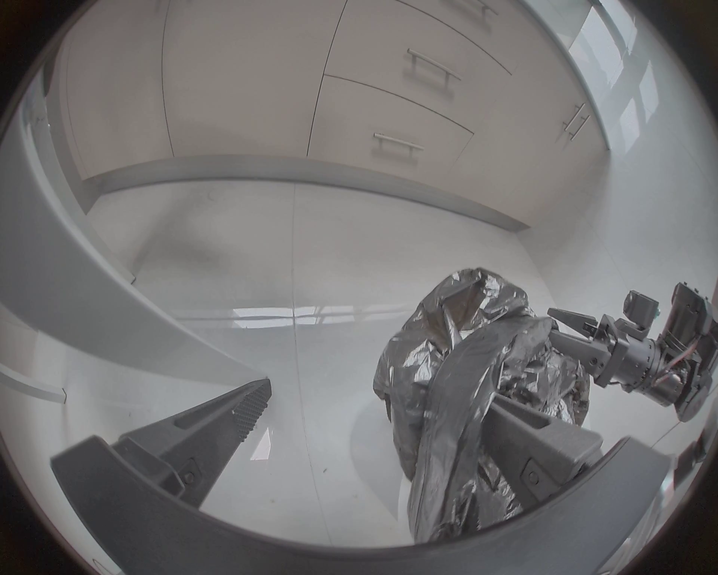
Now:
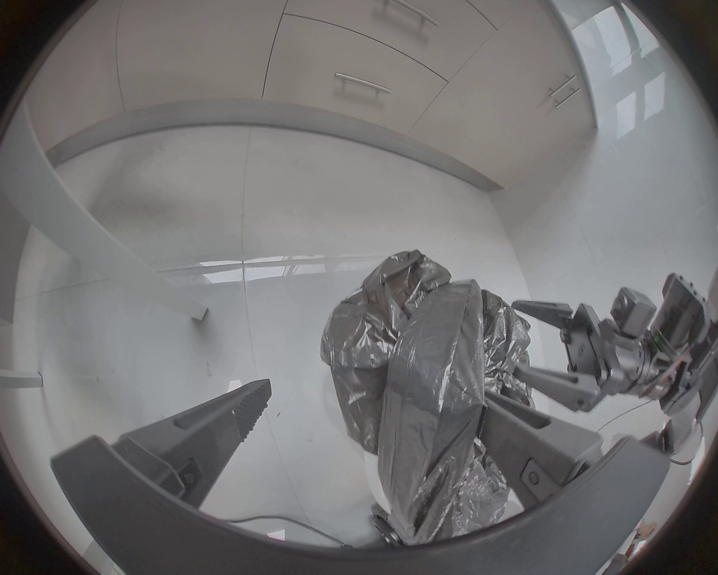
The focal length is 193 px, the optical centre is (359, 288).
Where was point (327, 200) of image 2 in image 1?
[370, 253]
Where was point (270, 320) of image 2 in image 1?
[319, 374]
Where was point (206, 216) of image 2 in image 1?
[256, 266]
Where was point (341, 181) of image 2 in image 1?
[381, 234]
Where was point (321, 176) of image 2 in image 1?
[362, 230]
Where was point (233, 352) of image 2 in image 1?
[281, 405]
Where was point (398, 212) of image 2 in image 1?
[436, 262]
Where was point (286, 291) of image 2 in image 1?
[335, 345]
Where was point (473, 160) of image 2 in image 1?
[500, 204]
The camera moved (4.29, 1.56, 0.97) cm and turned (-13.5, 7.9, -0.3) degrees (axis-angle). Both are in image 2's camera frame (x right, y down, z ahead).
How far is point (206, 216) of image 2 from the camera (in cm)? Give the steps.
In image 1: (256, 266)
Lens distortion: too large to triangulate
Estimated depth: about 31.6 cm
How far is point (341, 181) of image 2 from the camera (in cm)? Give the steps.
In image 1: (381, 234)
Lens distortion: too large to triangulate
Estimated depth: about 49.2 cm
